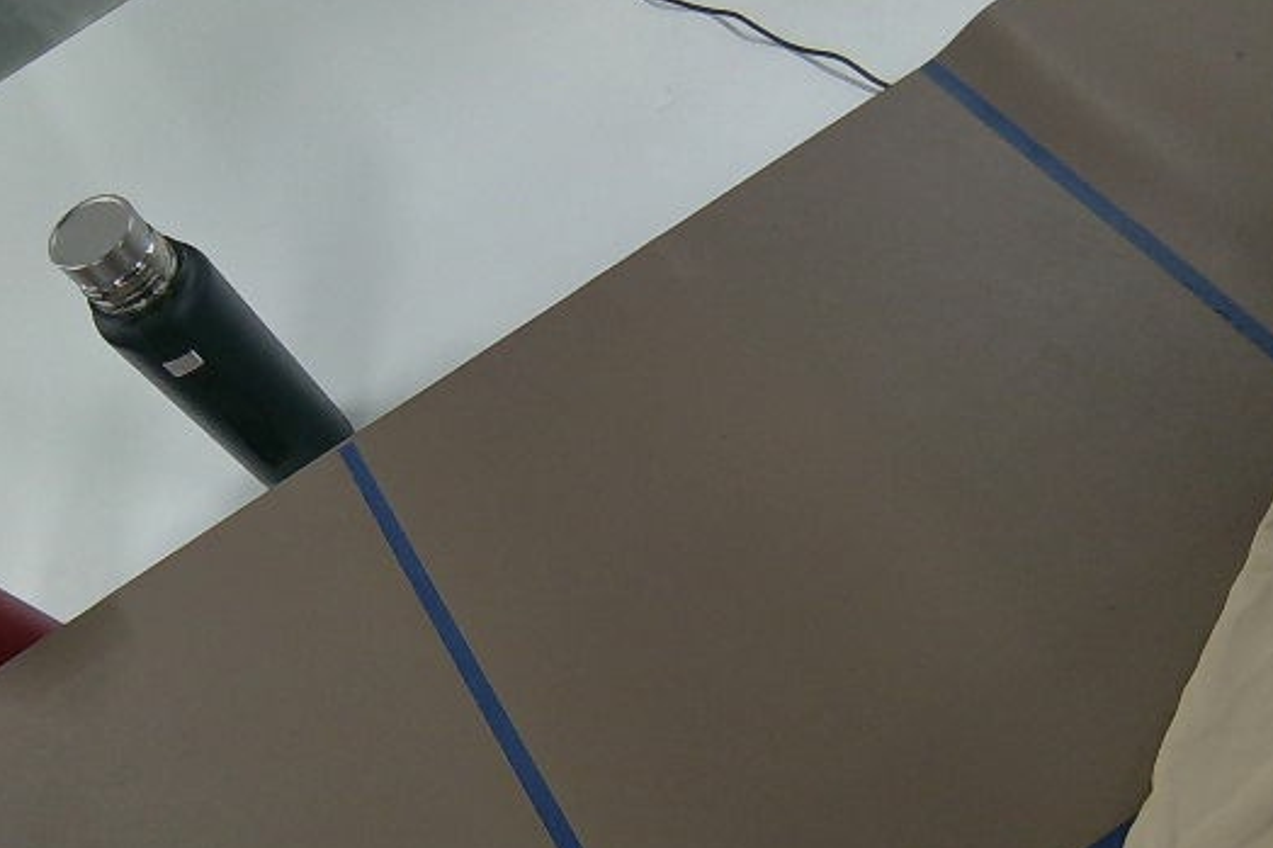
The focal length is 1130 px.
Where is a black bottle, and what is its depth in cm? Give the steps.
Pixel: (166, 304)
Endpoints: (153, 379), (237, 295)
Apparent span = √((237 − 153)² + (379 − 295)²) = 119 px
Physical span ≈ 6.6 cm
Distance from the camera = focal length × physical span / apparent span = 1130 × 6.6 / 119 = 62.7 cm
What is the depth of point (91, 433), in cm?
83.0
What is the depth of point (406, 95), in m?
0.906
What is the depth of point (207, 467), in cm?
79.1
